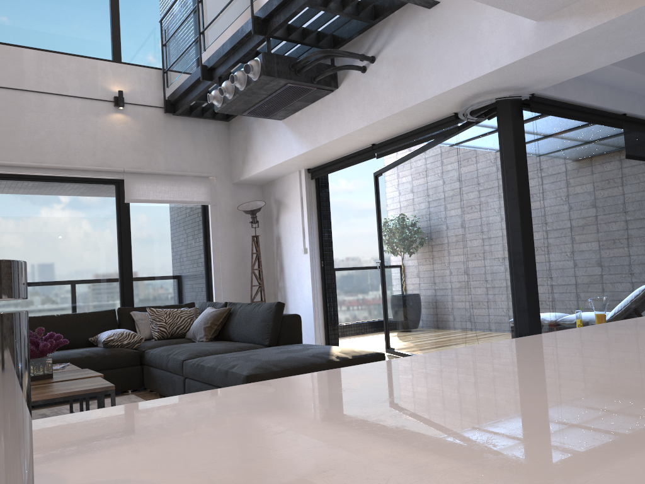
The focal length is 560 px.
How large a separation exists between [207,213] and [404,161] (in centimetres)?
236

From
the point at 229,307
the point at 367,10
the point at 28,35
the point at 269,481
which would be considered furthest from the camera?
the point at 28,35

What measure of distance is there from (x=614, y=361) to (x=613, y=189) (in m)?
4.59

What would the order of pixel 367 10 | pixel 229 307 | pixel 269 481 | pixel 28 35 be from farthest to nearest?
1. pixel 28 35
2. pixel 229 307
3. pixel 367 10
4. pixel 269 481

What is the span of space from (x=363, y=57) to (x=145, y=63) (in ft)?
9.98

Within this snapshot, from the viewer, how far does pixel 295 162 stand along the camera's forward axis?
5697 mm

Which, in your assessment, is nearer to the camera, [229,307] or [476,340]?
[476,340]

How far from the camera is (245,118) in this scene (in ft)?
20.6

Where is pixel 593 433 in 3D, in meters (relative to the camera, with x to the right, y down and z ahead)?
(0.18, 0.12, 0.37)

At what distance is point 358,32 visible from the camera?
448 cm

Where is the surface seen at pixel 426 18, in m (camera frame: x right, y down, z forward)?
(0.72, -1.62, 3.91)

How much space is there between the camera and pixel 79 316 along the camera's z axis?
16.9ft

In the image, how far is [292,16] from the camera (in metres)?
4.15

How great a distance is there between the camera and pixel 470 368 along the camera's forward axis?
2.13ft

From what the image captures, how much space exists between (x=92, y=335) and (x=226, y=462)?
5.21 meters

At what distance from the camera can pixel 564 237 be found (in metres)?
4.23

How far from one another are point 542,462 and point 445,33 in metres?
3.85

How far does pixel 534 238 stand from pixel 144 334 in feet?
11.5

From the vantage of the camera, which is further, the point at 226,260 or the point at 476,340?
the point at 226,260

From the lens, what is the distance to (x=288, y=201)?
6.31 metres

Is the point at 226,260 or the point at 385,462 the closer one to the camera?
the point at 385,462

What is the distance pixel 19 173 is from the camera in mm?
5395

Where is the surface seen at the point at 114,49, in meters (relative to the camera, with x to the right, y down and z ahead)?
(-2.24, -2.17, 6.04)
